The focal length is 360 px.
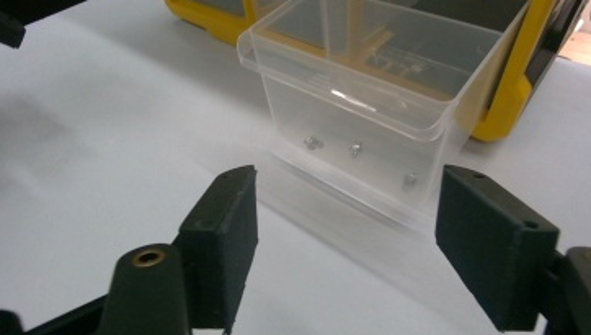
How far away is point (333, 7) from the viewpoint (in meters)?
0.23

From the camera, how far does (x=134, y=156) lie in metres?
0.29

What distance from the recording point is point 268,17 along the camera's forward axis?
0.660 ft

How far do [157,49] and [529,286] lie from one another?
411 mm

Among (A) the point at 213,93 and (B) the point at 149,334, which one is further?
(A) the point at 213,93

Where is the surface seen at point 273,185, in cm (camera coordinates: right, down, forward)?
(-1.5, 1.3, 25.3)

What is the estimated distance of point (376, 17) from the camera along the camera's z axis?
21.5 cm

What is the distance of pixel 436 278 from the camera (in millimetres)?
195

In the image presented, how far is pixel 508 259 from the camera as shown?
7.0 centimetres

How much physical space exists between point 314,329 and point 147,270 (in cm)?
14.2

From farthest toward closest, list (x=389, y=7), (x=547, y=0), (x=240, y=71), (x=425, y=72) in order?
1. (x=240, y=71)
2. (x=425, y=72)
3. (x=389, y=7)
4. (x=547, y=0)

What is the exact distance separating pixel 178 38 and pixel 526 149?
36.4 cm

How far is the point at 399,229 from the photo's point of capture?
218 millimetres

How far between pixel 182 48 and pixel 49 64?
14.2 centimetres

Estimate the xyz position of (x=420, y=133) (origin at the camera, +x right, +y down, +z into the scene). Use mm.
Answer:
(53, -14, 148)

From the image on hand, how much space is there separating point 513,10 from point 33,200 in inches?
13.74

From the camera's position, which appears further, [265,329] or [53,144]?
[53,144]

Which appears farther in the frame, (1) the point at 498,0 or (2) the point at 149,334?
(1) the point at 498,0

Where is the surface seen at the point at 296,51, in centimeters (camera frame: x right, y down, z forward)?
(0.1, -5.7, 17.5)

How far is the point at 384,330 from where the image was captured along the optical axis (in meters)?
0.18

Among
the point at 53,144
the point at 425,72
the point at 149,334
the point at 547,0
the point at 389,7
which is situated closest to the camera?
the point at 149,334

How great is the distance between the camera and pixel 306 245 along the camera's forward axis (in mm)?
218

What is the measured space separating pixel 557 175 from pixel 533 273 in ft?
0.68
